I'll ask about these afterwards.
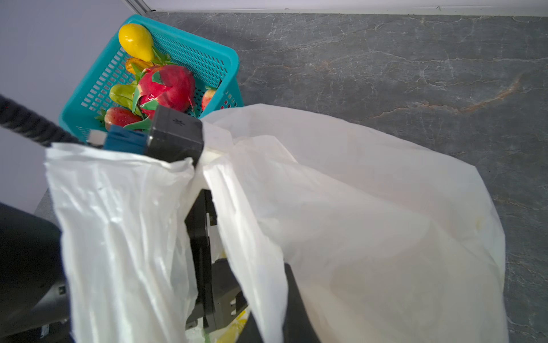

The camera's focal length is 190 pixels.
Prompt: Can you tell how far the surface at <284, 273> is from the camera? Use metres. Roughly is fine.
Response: 0.07 m

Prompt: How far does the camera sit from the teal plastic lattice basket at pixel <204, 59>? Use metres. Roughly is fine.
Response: 0.34 m

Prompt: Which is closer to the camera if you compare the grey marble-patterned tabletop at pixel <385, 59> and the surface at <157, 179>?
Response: The surface at <157, 179>

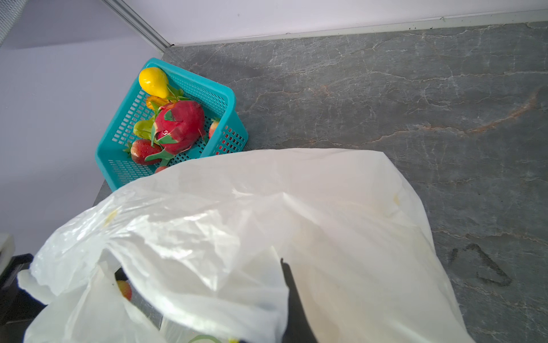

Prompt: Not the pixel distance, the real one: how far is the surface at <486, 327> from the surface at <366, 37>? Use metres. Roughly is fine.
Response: 0.40 m

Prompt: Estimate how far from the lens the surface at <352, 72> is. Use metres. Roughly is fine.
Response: 0.34 m

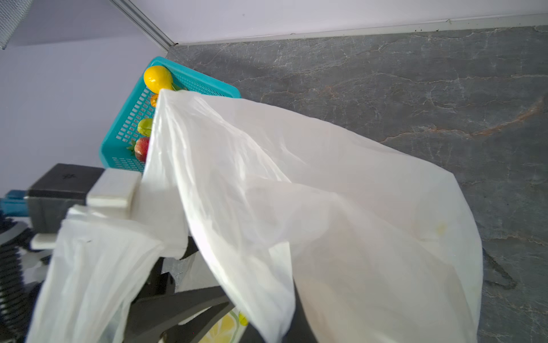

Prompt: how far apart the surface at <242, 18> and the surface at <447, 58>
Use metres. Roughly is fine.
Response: 0.43 m

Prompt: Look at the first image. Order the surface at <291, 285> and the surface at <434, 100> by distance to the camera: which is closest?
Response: The surface at <291, 285>

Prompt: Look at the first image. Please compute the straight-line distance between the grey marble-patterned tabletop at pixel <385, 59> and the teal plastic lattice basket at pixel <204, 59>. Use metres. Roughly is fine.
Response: 0.31 m

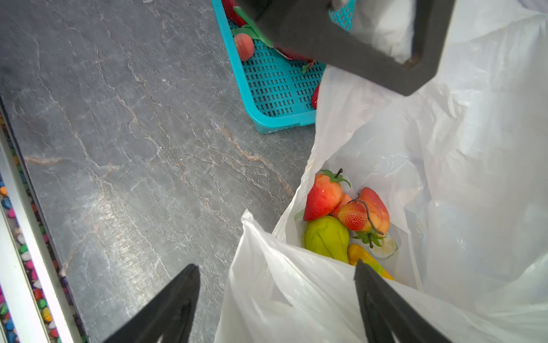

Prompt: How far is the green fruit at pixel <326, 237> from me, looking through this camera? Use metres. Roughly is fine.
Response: 0.25 m

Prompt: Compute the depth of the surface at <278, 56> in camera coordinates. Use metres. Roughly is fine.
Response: 0.39 m

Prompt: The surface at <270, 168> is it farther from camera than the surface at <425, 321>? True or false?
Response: True

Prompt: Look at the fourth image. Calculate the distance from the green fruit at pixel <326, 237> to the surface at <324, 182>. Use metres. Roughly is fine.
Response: 0.07 m

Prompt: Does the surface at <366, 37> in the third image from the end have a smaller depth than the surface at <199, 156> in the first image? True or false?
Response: False

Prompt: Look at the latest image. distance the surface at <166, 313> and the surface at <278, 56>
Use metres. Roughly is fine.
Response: 0.42 m

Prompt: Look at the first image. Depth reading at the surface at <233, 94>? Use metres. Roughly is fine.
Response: 0.31 m

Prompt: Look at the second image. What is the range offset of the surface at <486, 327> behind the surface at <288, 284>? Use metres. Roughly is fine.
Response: 0.12 m

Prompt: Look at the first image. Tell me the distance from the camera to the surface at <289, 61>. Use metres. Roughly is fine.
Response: 0.38 m

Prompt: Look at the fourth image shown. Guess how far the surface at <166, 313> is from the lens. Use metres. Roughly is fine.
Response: 0.07 m

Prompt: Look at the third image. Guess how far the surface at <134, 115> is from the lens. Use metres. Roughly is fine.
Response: 0.48 m

